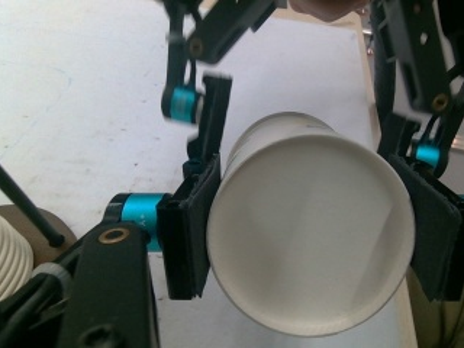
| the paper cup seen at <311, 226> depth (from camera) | 82 mm |
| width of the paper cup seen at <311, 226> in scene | 54 mm |
